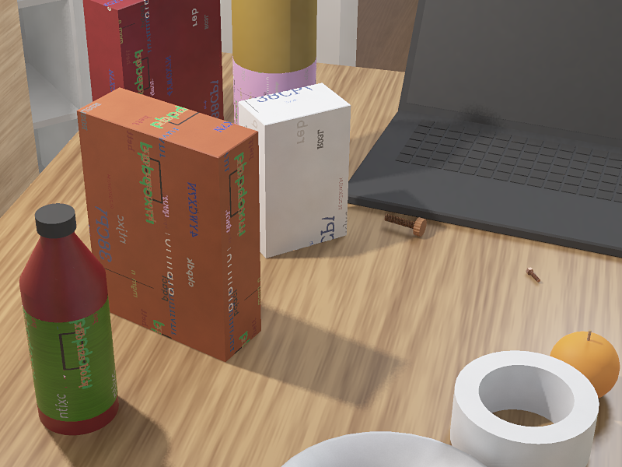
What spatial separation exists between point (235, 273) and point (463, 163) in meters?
0.418

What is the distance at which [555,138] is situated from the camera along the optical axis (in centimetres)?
138.3

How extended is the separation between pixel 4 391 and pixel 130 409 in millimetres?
113

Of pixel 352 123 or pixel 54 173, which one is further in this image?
pixel 352 123

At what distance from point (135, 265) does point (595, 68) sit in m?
0.632

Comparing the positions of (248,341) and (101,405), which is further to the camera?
(248,341)

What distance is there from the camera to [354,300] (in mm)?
1118

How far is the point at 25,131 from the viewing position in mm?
1746

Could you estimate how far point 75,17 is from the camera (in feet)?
7.017

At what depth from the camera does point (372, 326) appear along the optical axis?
108.4 centimetres

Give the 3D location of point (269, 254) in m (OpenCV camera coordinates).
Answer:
(-0.042, 0.021, 1.177)

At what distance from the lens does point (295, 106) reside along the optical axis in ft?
3.711

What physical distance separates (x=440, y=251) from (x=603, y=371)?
0.271m

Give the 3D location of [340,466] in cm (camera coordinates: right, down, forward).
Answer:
(2.3, 18.2, 91.0)

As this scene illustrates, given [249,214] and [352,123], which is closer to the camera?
[249,214]

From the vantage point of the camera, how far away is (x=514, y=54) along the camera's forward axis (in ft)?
4.591

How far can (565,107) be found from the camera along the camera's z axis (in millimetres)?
1382

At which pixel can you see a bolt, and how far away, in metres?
(415, 226), 1.207 metres
